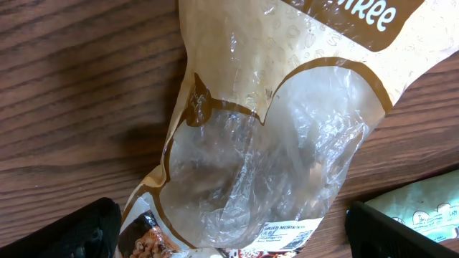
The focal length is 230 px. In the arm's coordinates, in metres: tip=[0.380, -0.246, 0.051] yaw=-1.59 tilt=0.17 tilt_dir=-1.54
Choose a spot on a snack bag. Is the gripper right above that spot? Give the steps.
Snack bag: at (265, 158)
Where the gripper would land: (221, 182)
Offset right in the image ~ 0.021 m
Offset up in the image ~ 0.011 m
Image right, in the arm's axes = (cos(yaw), sin(yaw)) = (cos(-1.59), sin(-1.59)) = (-0.019, -1.000)
Image up, in the arm's axes = (-sin(yaw), cos(yaw)) = (1.000, -0.019)
Move = offset right * image right + offset up * image up = 0.021 * (-0.019, -1.000) + 0.011 * (1.000, -0.019) = (0.011, -0.021) m
New position = tip + move = (0.380, -0.246) + (0.011, -0.021) = (0.391, -0.267) m
Length of the move = sqrt(0.011**2 + (-0.021)**2) = 0.024 m
Lined up (within 0.02 m)? 0.024 >= 0.02, so no
